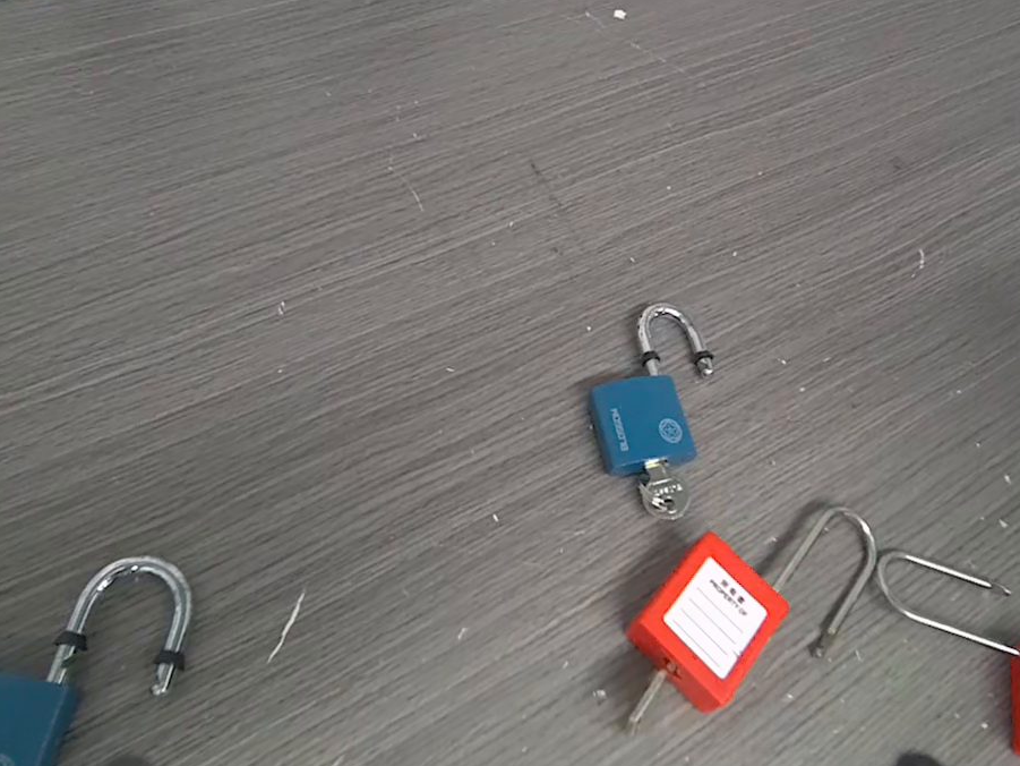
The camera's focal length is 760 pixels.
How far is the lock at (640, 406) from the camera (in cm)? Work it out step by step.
Real size ~ 4.0 cm
Endpoints: (590, 396), (685, 415)
Size in the image = sqrt((685 - 590)**2 + (415 - 396)**2) = 97 px
Distance = focal length * real size / size in the image = 760 * 4.0 / 97 = 31.3 cm
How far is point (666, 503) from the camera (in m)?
0.31
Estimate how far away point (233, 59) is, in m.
0.39
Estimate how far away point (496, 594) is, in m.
0.29
